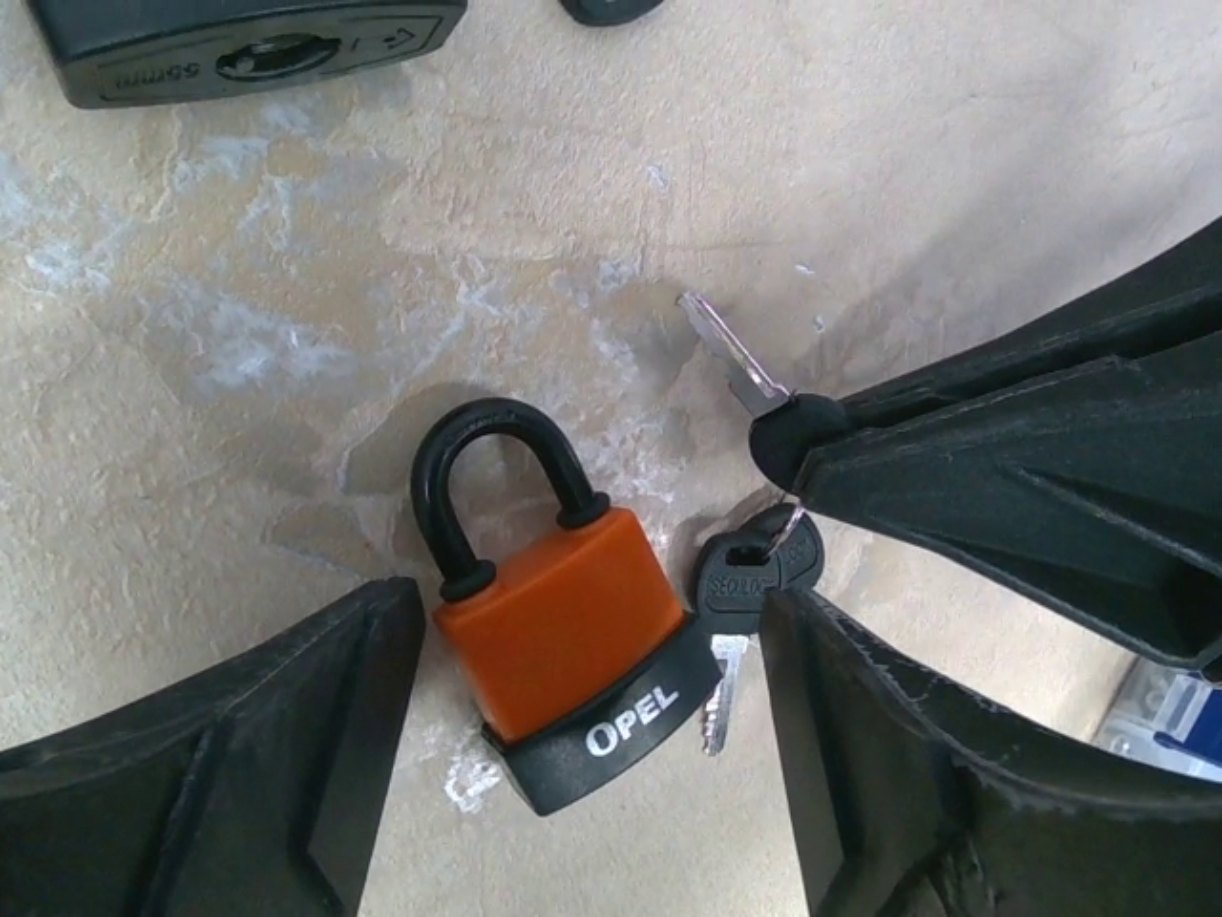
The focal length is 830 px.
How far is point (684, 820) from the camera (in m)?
0.19
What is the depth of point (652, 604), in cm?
15.7
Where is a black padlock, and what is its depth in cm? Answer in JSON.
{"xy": [144, 52], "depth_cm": 10.4}
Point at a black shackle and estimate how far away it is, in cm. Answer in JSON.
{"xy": [491, 415], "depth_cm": 15.0}
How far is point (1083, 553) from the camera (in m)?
0.16
